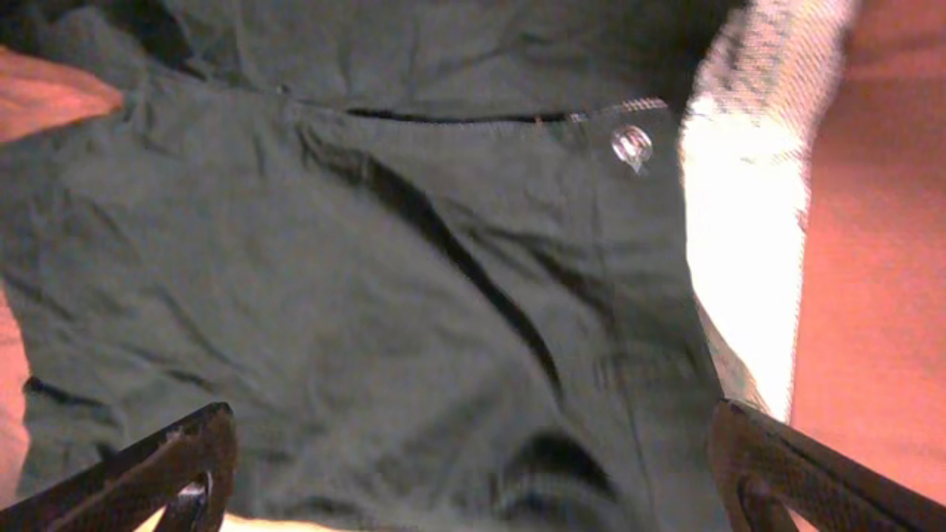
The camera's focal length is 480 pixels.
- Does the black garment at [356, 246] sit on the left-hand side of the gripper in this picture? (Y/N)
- Y.
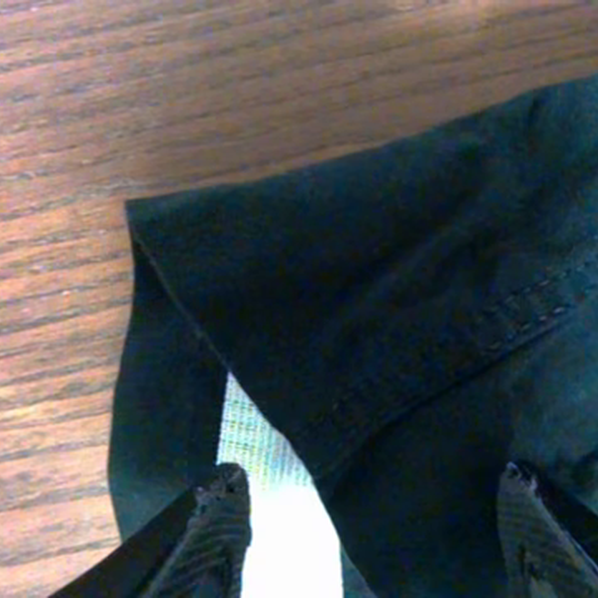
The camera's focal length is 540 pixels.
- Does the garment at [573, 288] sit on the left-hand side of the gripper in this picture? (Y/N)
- N.
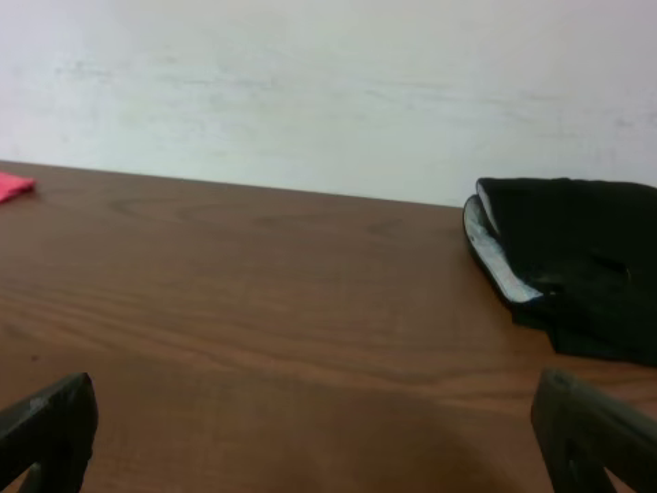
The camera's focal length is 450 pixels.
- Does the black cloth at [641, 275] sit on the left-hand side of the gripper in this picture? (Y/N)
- N.
